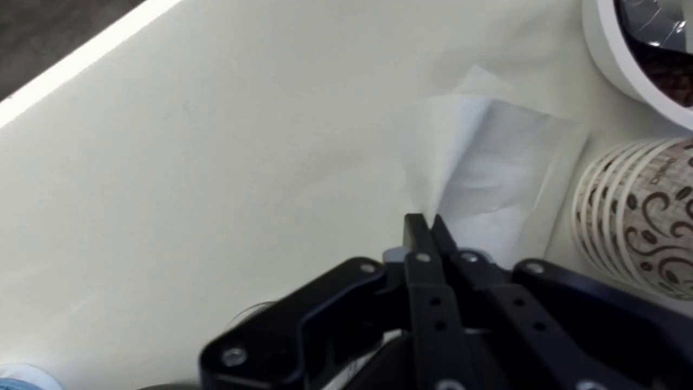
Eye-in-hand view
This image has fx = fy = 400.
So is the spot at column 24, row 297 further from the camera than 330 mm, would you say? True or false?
false
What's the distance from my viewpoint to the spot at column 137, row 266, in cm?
23
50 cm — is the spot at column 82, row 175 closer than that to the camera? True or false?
true
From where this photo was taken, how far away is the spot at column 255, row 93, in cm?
23
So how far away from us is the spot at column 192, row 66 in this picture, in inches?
9
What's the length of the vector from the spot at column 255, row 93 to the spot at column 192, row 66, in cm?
4
